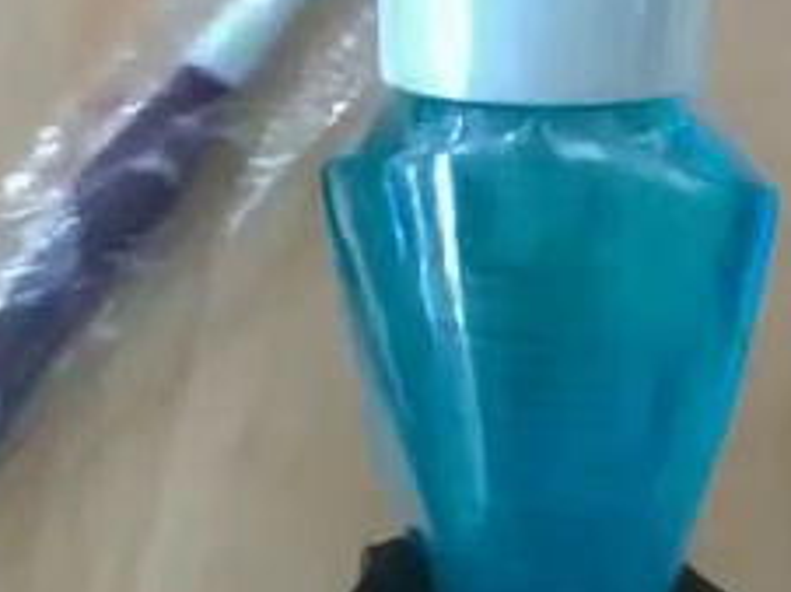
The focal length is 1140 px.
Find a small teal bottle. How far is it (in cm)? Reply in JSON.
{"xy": [551, 218], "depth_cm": 7.9}
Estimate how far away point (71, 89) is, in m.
0.135
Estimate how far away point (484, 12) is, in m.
0.077
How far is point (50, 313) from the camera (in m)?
0.138
